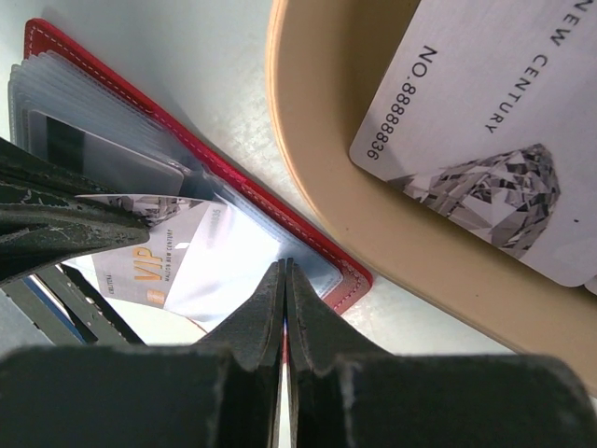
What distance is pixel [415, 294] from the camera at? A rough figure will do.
8 cm
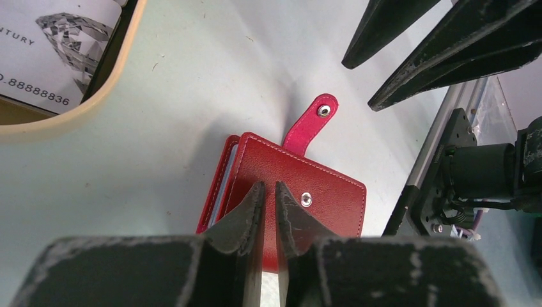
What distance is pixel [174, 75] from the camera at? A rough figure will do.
16 cm
